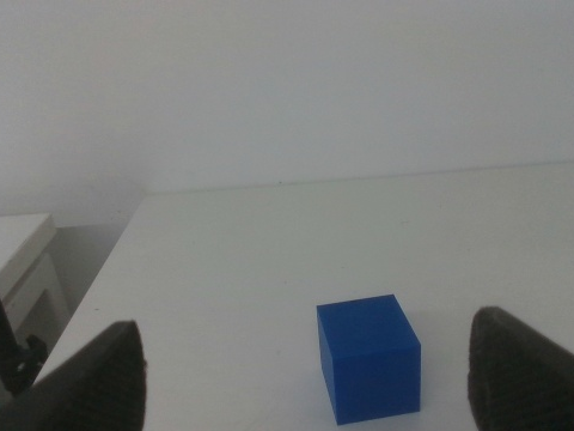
viewer distance to the surface at (223, 225)	22.7 inches
nearer item, the surface at (557, 34) vs the surface at (568, 253)	the surface at (568, 253)
the surface at (50, 141) range from camera	25.4 inches
